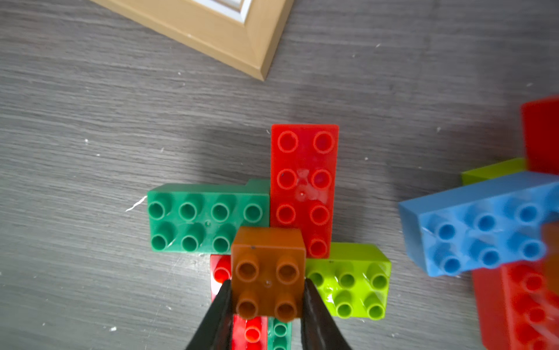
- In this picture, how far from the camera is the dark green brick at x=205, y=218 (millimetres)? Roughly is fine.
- Approximately 101 mm.
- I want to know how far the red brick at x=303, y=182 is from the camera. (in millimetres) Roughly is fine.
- Depth: 93 mm.
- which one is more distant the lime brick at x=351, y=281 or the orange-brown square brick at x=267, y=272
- The lime brick is more distant.
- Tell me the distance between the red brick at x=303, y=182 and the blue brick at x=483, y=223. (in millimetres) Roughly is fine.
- Just about 85 mm.
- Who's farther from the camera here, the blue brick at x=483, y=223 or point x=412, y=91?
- I'd go with point x=412, y=91.
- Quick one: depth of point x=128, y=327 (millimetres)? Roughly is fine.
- Estimated at 175 mm.
